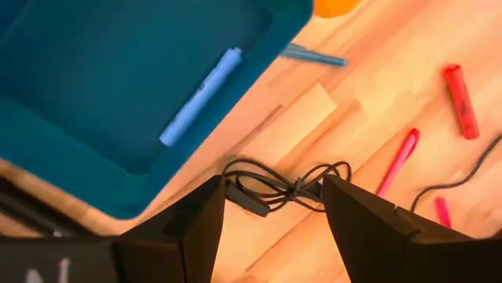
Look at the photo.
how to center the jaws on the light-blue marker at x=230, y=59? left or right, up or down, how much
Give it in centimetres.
About 3.3 cm to the left and 4.8 cm up.

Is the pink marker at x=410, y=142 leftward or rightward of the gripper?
I'm going with right.

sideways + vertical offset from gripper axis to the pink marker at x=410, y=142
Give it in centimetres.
Aligning the claw with the pink marker at x=410, y=142 in the end effector's frame takes 20.7 cm to the right and 6.2 cm down.

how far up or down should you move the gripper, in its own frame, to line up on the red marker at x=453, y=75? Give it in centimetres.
The TCP, moving up or down in the gripper's own frame to center on the red marker at x=453, y=75, needs to go 2.8 cm up.

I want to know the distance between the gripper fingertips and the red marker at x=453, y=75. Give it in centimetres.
About 34.4 cm.

